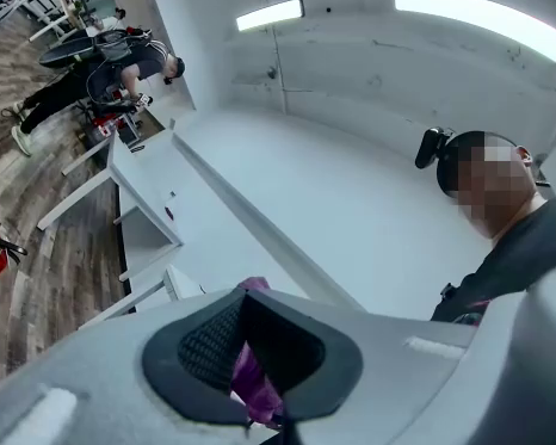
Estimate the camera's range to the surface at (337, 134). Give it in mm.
About 2113 mm from the camera.
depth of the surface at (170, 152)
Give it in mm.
The depth is 2621 mm.
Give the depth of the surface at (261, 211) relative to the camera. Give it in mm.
Its depth is about 1503 mm.
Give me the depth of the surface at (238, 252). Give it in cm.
Maybe 144.4 cm.
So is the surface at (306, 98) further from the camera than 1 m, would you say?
yes
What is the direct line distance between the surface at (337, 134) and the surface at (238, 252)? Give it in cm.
They're about 185.1 cm apart.
